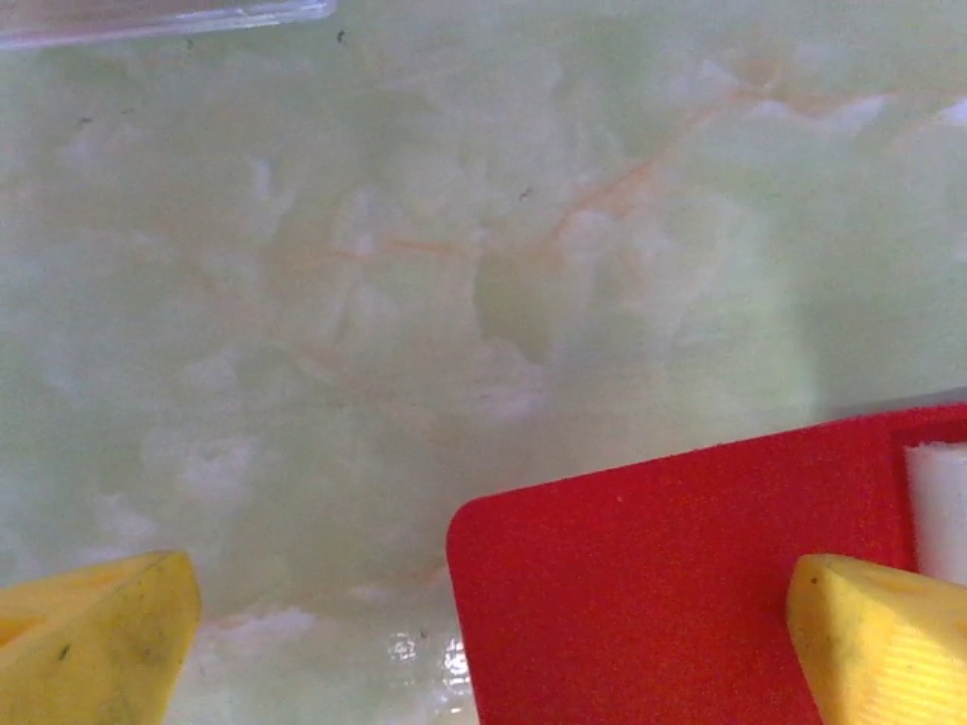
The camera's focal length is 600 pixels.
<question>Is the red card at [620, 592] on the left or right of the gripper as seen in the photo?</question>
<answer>Right</answer>
